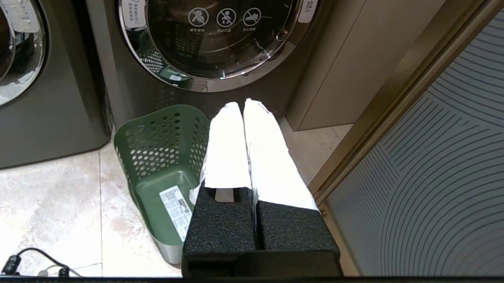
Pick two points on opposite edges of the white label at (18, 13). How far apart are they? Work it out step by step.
True span ~ 5.9 cm
Edges: (9, 17), (33, 7)
Apparent span = sqrt((33 - 9)**2 + (17 - 7)**2) = 26 px
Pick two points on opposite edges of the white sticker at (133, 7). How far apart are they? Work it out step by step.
True span ~ 5.1 cm
Edges: (121, 7), (144, 7)
Apparent span = 144 - 121 = 23 px
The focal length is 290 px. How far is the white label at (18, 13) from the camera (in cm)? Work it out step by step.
Depth = focal length * true span / apparent span = 290 * 5.9 / 26 = 65.8 cm
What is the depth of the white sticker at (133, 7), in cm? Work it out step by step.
Depth = focal length * true span / apparent span = 290 * 5.1 / 23 = 64.3 cm
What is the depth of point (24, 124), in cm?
87.2
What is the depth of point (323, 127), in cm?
121.9
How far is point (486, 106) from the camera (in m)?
0.450
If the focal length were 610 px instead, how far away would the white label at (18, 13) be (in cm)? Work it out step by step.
Depth = focal length * true span / apparent span = 610 * 5.9 / 26 = 138.4 cm
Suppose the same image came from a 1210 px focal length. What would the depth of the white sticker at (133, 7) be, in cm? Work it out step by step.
Depth = focal length * true span / apparent span = 1210 * 5.1 / 23 = 268.3 cm
